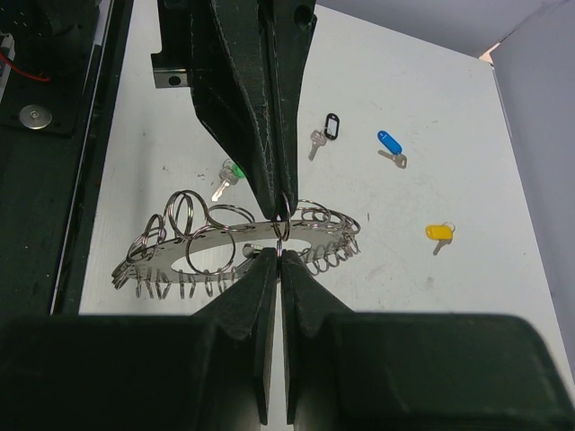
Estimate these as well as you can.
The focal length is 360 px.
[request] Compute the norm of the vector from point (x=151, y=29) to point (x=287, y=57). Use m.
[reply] Approximately 0.433 metres.
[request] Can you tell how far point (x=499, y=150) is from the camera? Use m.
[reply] Approximately 0.666 metres.
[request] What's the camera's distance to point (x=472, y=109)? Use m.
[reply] Approximately 0.680 metres.
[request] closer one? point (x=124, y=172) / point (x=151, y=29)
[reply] Point (x=124, y=172).
